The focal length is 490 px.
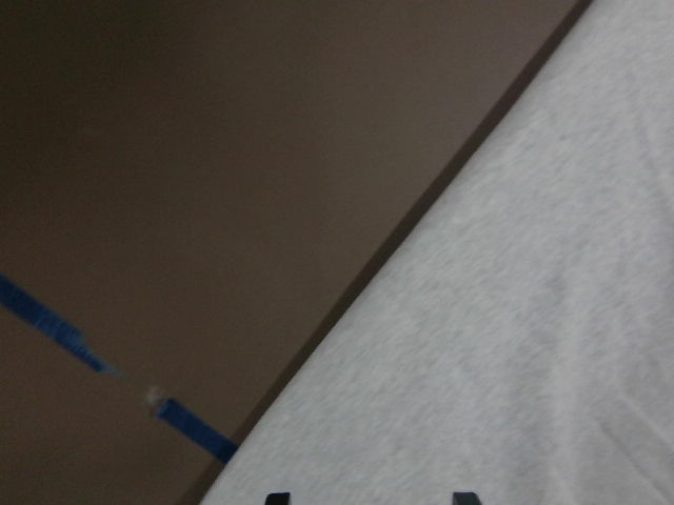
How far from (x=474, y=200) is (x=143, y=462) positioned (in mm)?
209

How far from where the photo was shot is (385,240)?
25.2cm

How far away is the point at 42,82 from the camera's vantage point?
0.673 ft

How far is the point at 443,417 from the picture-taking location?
0.873ft

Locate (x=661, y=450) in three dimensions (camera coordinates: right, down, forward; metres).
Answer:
(0.207, 0.125, 0.310)

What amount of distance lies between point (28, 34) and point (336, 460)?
0.240 meters

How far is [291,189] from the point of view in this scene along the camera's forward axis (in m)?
0.237

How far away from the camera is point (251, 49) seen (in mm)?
228

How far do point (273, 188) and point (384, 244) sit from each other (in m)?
0.064

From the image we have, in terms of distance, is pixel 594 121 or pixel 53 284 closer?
pixel 53 284

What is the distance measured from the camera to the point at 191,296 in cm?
22.8

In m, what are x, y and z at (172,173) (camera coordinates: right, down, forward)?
(-0.075, -0.037, 0.222)

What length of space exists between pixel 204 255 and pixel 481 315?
150mm

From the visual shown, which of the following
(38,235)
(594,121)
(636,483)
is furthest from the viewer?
(636,483)

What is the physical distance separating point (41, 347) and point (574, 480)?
29.7 cm

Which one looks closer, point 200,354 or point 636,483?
point 200,354

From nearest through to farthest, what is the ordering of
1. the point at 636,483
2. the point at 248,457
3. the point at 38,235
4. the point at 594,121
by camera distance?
the point at 38,235 < the point at 248,457 < the point at 594,121 < the point at 636,483

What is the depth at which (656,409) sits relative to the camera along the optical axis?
30.7 cm

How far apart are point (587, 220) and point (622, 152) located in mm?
47

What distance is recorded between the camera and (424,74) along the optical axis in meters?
0.251

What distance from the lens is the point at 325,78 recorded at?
0.780ft

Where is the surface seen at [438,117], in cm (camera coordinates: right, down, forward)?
(5.3, -7.2, 25.5)

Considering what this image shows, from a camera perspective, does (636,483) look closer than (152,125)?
No
